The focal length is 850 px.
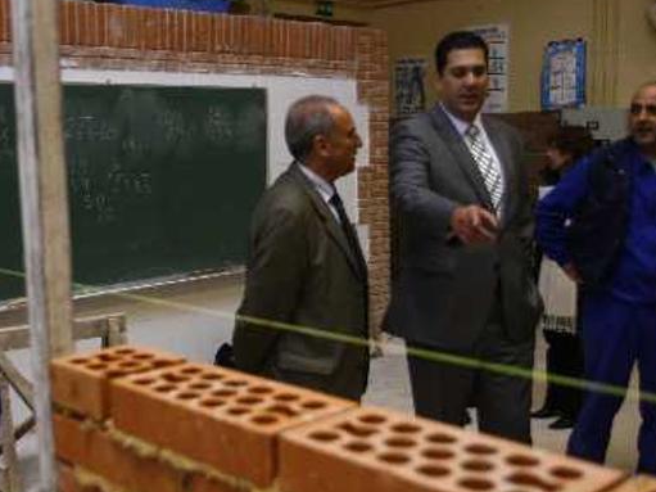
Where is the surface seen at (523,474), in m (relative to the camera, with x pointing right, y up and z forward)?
(0.24, -0.28, 1.05)

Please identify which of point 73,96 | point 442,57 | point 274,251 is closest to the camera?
point 274,251

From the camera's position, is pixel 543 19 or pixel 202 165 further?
pixel 543 19

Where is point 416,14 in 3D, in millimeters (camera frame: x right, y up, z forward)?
(863, 2279, 8510)

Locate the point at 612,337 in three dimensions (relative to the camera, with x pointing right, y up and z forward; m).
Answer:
(1.08, -0.35, 3.33)

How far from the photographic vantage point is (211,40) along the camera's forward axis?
5290mm

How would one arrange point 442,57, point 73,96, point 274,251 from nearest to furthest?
point 274,251 < point 442,57 < point 73,96

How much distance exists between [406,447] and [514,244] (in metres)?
1.83

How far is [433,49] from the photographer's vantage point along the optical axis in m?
8.28

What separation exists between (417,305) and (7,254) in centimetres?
266

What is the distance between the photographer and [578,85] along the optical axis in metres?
7.46

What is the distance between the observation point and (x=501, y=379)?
2802 millimetres

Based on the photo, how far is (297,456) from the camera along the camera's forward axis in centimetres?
110

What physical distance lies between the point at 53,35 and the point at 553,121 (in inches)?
260

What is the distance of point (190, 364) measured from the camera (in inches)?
57.9

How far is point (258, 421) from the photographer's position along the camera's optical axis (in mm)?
1186

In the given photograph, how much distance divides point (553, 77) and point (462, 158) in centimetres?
519

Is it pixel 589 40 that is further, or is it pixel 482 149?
pixel 589 40

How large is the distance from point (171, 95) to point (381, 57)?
191cm

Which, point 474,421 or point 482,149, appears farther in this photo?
point 474,421

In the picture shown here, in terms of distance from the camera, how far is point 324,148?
8.57ft

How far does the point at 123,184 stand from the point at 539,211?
249 centimetres

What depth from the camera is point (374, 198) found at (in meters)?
6.41
